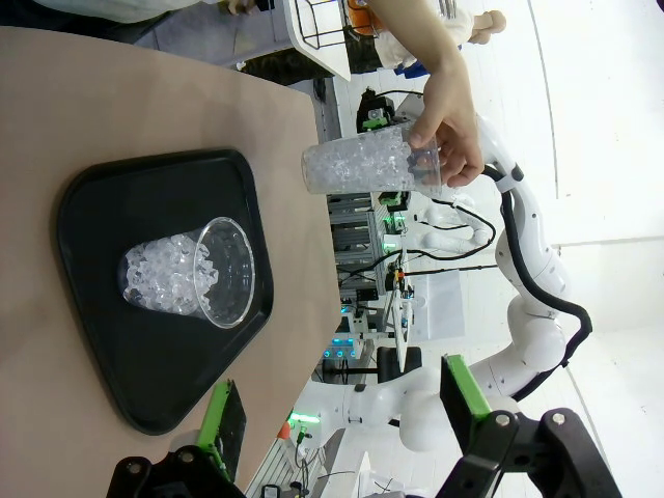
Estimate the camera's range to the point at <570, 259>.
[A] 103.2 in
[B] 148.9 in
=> B
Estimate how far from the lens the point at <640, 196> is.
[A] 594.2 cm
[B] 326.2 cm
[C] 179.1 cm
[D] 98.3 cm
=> B
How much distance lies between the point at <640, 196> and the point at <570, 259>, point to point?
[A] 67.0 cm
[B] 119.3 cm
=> B
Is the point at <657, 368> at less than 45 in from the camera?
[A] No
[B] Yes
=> A
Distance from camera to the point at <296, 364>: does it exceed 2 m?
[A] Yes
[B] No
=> B
